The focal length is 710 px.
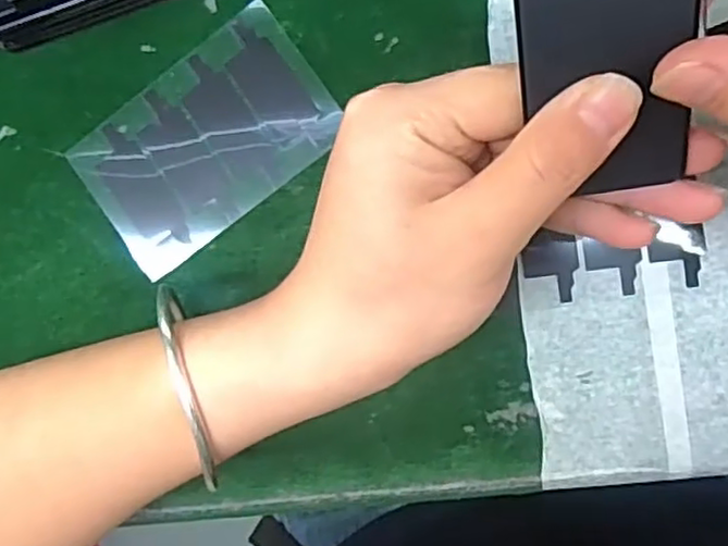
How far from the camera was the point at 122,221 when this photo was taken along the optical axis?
0.270 metres

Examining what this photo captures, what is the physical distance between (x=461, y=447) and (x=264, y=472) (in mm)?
74

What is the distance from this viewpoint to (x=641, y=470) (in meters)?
0.250

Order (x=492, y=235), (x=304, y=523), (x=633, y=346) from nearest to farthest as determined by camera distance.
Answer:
(x=492, y=235) → (x=633, y=346) → (x=304, y=523)

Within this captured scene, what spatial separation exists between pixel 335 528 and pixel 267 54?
33.4 cm

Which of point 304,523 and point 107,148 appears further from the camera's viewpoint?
point 304,523

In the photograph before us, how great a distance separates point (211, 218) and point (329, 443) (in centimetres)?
9.4

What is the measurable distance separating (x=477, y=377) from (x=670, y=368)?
0.066 meters

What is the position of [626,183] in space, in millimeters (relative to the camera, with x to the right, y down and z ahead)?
(68, -23, 183)

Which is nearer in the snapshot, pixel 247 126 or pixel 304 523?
pixel 247 126

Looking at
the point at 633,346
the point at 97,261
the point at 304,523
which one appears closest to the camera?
the point at 633,346

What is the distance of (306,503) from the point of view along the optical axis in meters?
0.268

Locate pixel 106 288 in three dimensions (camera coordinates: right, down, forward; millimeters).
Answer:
(-99, 6, 273)

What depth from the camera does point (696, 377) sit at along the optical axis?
9.66 inches

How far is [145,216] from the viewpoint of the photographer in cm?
26.9

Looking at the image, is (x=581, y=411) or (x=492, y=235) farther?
(x=581, y=411)

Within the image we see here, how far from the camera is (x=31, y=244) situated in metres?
0.275

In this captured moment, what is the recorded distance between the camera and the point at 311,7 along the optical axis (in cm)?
25.4

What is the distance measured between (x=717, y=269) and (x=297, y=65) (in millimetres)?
163

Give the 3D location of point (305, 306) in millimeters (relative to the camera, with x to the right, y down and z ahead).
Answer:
(-16, 9, 190)

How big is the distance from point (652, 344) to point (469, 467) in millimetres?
77

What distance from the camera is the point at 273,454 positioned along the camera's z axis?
0.267m

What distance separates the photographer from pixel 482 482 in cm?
25.9
